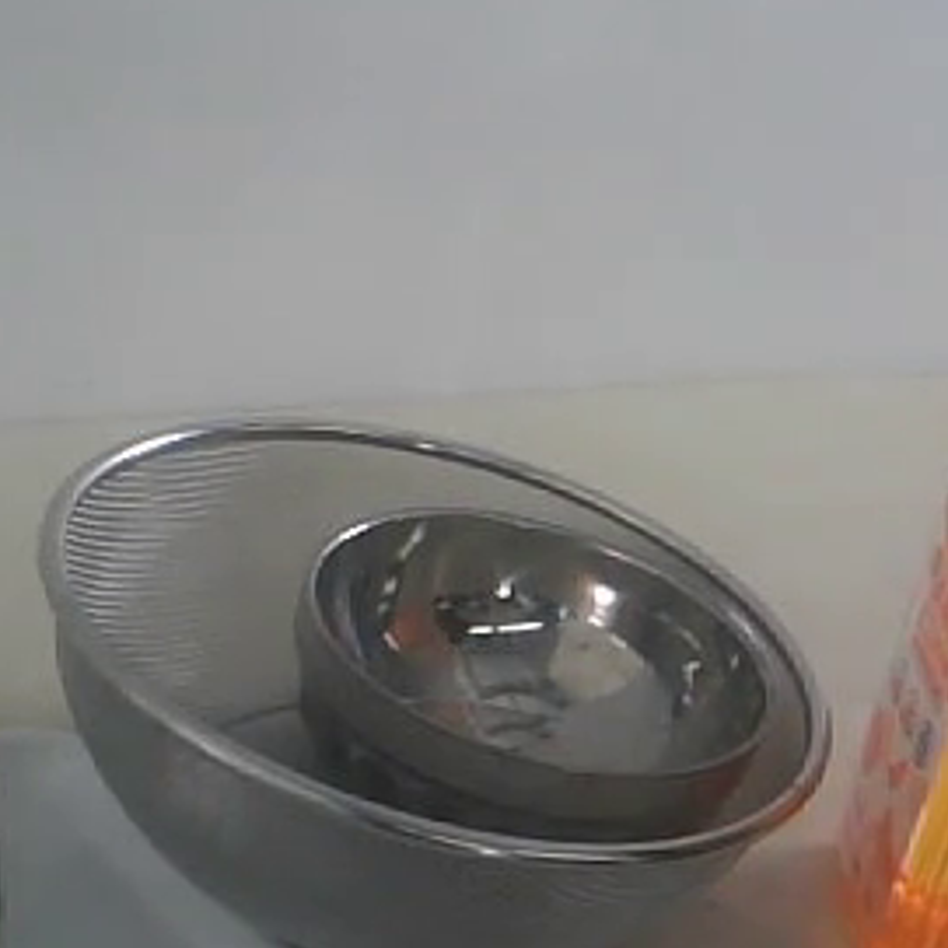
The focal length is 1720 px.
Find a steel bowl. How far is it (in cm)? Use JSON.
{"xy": [183, 540], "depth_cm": 45.0}
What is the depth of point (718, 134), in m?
0.881
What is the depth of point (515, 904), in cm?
38.3
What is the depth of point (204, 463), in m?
0.462
